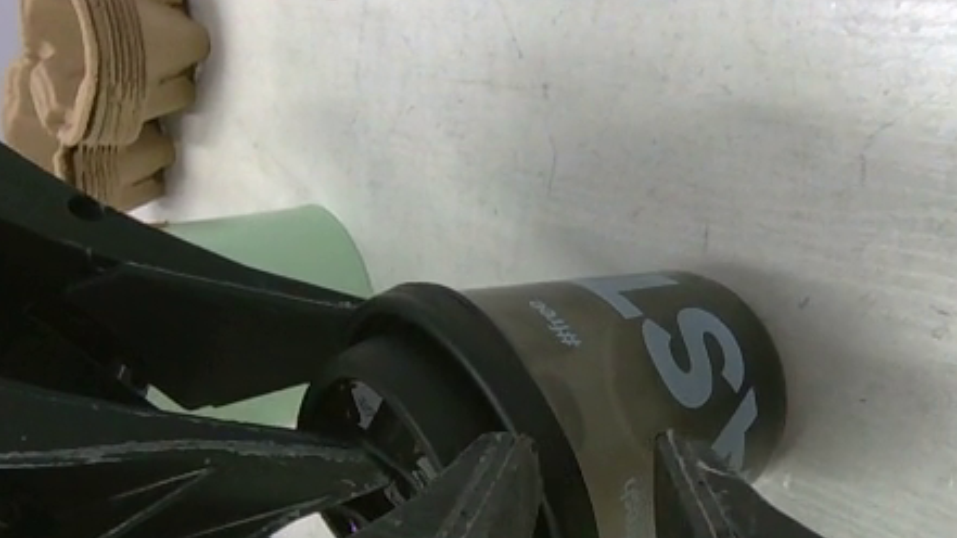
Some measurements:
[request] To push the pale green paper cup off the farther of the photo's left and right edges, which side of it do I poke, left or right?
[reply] Left
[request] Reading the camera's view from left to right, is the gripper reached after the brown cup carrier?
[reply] Yes
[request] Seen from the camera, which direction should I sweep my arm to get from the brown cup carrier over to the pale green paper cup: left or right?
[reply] Right
